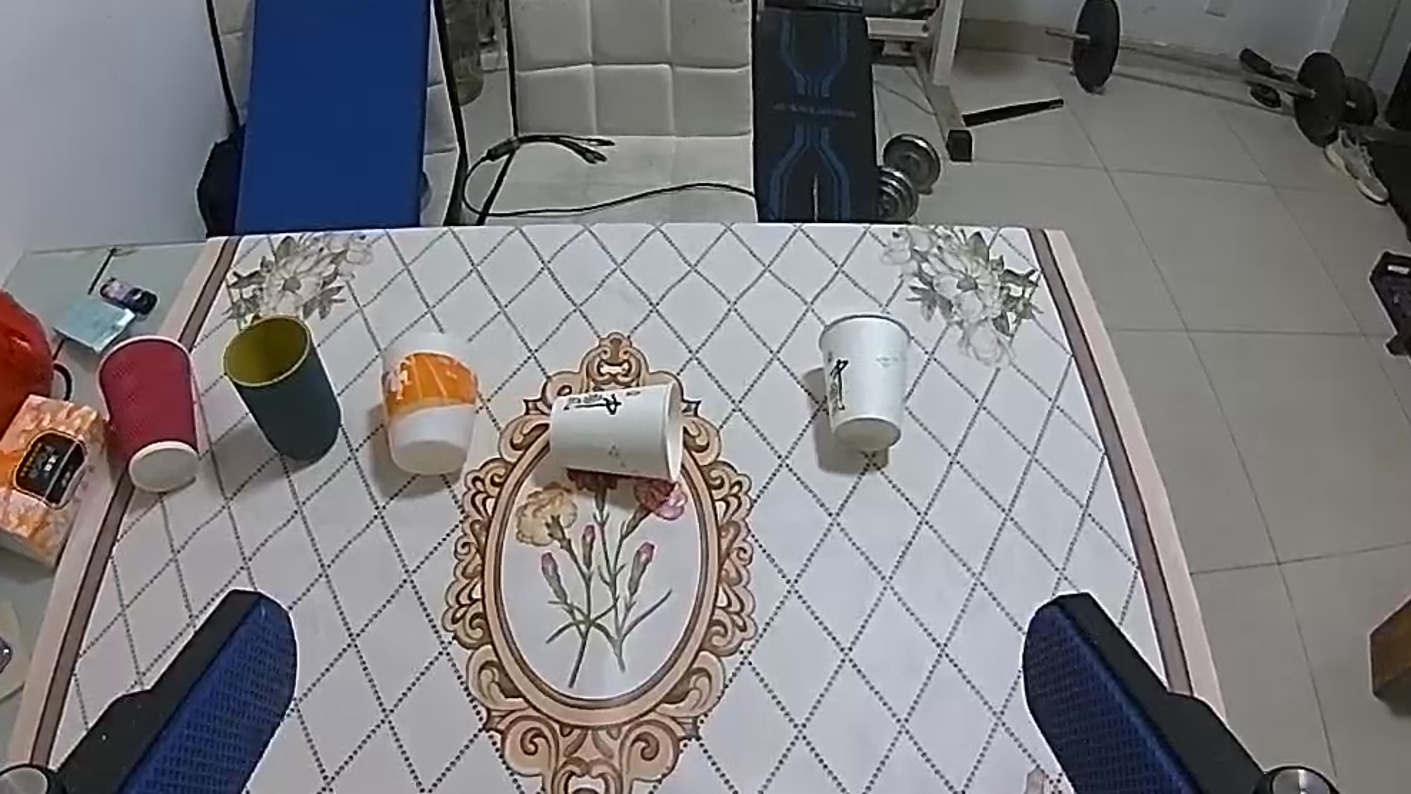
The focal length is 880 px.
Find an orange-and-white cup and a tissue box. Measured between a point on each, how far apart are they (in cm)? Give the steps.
Orange-and-white cup: at (429, 402), depth: about 64.1 cm
Tissue box: at (39, 481), depth: about 60.4 cm
Gap in the image plane: about 35.8 cm
Depth gap = 64.1 - 60.4 = 3.7 cm
Distance = sqrt(gap in the image plane^2 + depth gap^2) = sqrt(35.8^2 + 3.7^2) = 36.0 cm
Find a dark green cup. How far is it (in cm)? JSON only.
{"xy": [286, 388], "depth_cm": 61.8}
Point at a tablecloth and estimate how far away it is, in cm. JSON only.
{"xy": [808, 664], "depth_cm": 56.5}
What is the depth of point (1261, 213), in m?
2.034
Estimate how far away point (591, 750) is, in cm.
52.7
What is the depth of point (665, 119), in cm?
147.8
